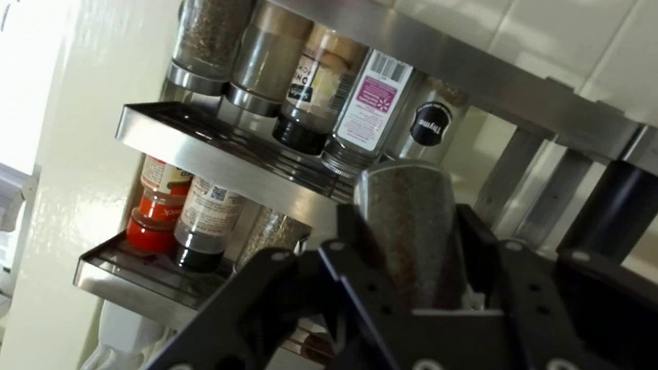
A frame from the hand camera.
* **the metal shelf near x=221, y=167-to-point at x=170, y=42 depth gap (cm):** 4.9
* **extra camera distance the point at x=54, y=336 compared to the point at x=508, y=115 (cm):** 14.1
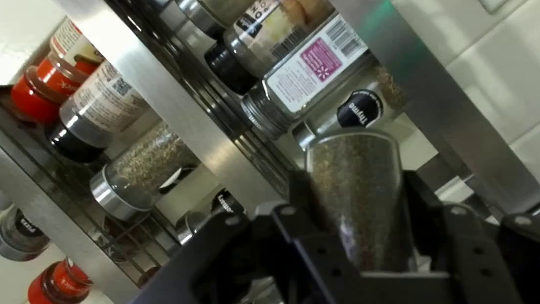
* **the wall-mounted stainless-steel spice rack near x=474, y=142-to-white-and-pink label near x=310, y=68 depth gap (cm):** 3.9
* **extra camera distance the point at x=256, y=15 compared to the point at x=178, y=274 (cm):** 15.9
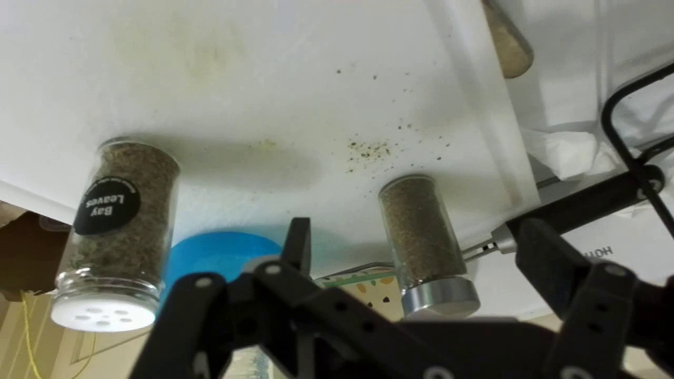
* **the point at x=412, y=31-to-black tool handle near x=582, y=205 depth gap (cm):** 13.4
